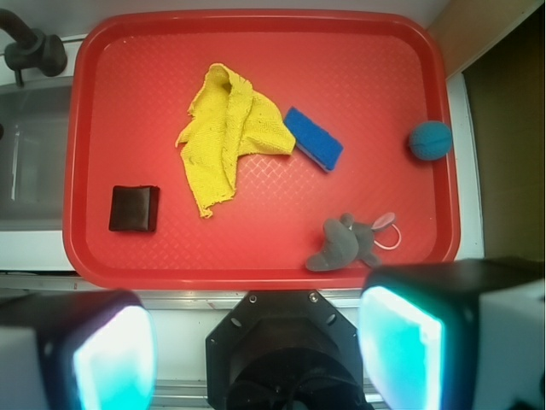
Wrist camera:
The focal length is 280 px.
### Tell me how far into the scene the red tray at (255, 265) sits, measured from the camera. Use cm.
It's 28.6 cm away.

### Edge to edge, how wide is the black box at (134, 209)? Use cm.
roughly 4.4 cm

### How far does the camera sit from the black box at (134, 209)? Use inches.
That's 10.5 in.

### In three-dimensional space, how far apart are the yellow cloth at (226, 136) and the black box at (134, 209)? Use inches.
I'd say 4.5 in.

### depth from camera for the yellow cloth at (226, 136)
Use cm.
The camera is 27.7 cm from the yellow cloth at (226, 136).

